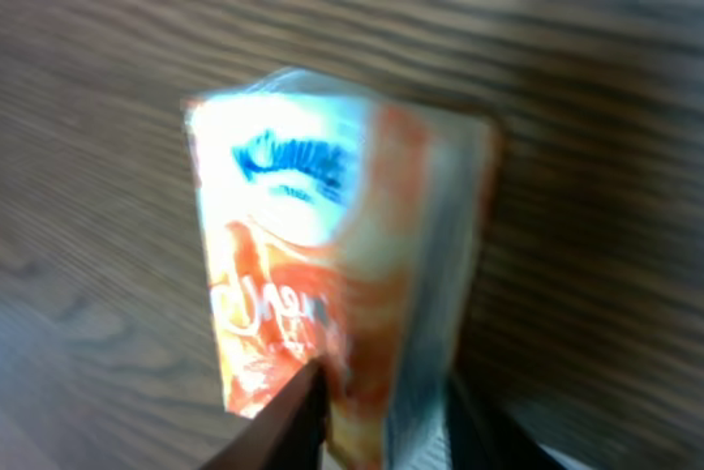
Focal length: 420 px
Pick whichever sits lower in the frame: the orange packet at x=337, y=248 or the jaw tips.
the jaw tips
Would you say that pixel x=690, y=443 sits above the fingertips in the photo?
no
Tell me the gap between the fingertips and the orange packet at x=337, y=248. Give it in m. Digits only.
0.042
